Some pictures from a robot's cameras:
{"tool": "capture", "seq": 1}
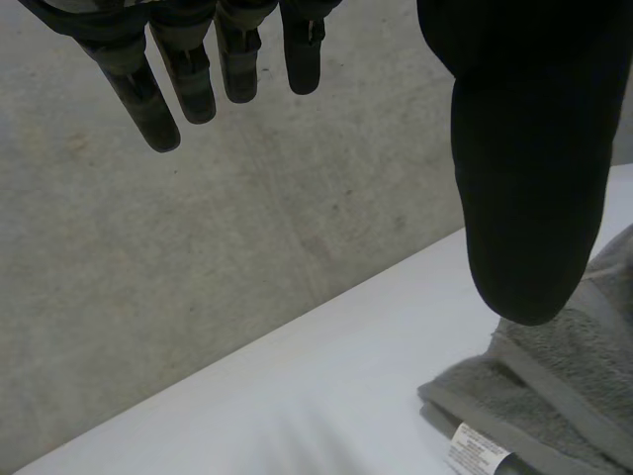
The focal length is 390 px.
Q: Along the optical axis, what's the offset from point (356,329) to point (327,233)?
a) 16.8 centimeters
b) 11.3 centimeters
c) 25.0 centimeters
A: a)
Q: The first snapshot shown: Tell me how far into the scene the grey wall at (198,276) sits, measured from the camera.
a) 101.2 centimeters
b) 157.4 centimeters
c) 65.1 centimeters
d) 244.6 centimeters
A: c)
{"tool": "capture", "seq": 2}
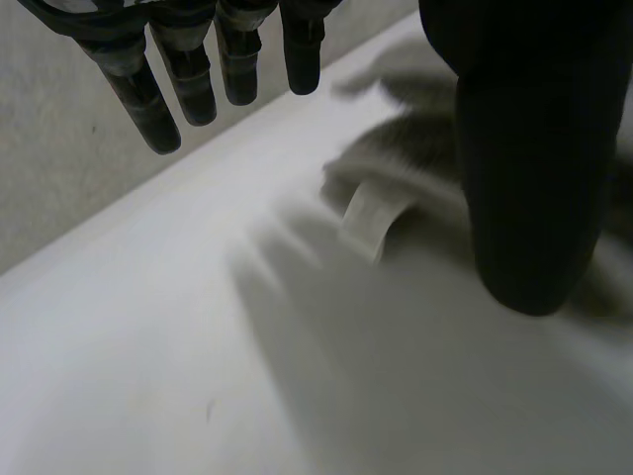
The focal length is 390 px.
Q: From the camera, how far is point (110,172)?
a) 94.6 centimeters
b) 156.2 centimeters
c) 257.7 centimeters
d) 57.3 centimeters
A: d)
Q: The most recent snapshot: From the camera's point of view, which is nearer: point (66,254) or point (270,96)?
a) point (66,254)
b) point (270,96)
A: a)
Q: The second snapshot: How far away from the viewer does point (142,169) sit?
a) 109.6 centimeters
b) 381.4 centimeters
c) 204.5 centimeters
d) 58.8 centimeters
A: d)
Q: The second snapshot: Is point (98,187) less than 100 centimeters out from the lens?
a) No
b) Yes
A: b)
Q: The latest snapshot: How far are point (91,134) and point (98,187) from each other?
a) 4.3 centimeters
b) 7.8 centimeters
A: b)
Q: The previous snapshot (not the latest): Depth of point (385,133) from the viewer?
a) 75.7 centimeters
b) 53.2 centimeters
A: a)
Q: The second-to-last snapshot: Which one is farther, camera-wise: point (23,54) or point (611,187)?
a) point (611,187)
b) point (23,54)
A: a)
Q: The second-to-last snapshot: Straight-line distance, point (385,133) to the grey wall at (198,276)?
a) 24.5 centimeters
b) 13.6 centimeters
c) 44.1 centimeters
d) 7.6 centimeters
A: c)
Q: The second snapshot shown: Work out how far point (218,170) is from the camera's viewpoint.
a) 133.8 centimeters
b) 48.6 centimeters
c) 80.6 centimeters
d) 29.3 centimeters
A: b)
